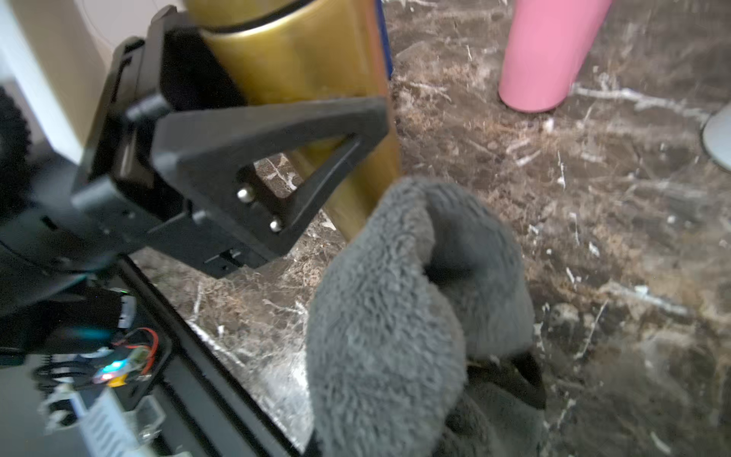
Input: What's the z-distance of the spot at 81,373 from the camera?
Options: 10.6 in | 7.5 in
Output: 10.6 in
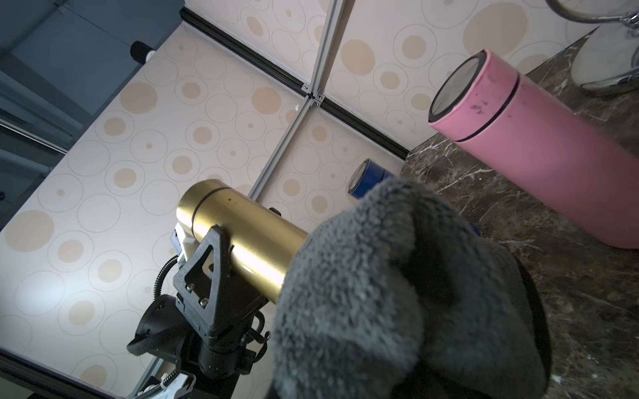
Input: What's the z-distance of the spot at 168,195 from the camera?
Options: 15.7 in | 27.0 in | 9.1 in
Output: 27.0 in
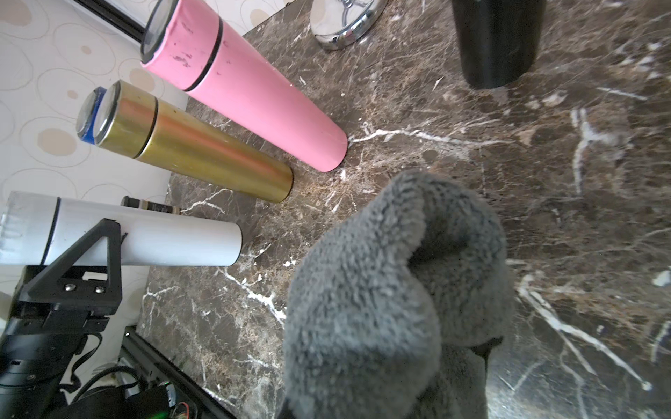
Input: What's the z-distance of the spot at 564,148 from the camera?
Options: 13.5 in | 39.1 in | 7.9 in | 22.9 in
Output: 7.9 in
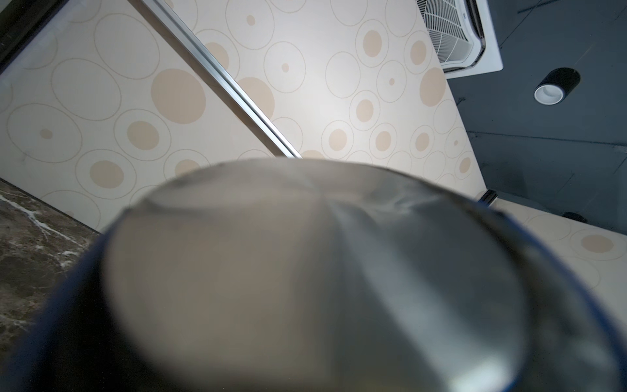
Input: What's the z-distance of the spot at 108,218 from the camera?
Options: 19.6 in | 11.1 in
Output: 19.6 in
